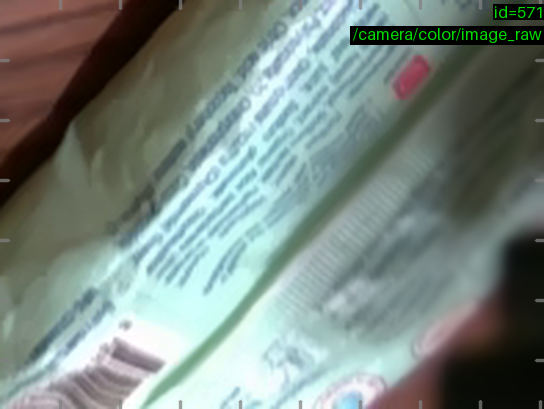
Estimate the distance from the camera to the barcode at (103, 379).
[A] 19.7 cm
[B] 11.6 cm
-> [B]
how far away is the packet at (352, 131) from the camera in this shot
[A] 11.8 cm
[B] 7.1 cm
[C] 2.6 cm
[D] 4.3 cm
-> [A]
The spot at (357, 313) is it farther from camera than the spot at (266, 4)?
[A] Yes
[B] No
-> [A]
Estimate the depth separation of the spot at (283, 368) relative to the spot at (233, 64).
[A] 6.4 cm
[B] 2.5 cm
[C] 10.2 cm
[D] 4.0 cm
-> [B]
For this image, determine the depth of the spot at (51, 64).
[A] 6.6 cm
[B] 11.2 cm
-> [B]
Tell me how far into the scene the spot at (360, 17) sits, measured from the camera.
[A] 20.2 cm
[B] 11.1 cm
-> [B]
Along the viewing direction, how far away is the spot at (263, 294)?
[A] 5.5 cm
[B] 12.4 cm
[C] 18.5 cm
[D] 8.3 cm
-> [B]
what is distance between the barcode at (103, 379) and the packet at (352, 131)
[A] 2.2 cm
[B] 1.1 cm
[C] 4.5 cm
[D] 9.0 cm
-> [C]
